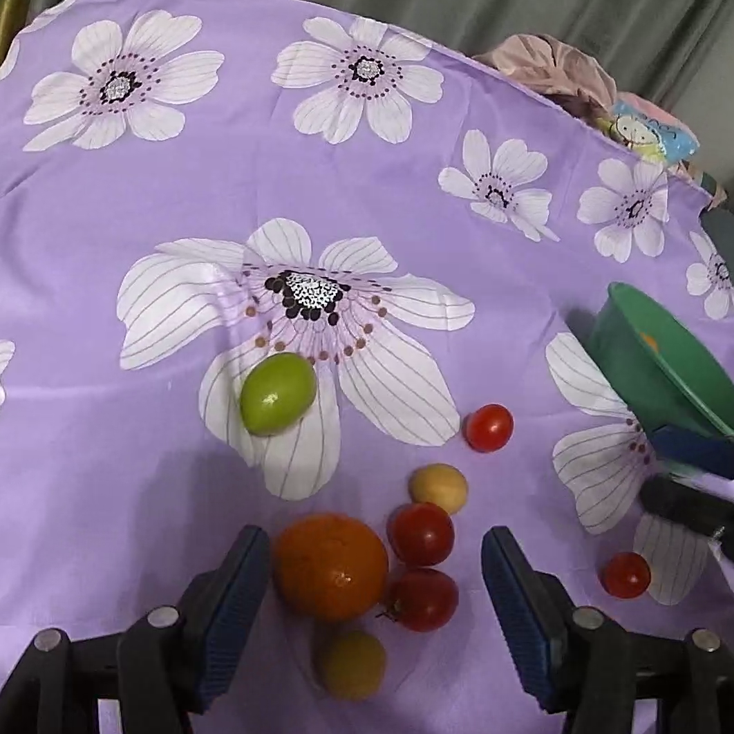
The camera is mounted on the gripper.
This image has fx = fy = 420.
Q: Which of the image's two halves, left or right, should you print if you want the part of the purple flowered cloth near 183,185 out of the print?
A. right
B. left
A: A. right
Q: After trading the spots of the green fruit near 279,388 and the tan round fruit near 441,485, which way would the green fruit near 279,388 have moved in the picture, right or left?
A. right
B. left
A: A. right
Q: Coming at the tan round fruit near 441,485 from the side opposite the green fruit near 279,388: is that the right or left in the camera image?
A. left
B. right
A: B. right
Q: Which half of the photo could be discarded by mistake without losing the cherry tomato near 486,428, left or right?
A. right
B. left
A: B. left
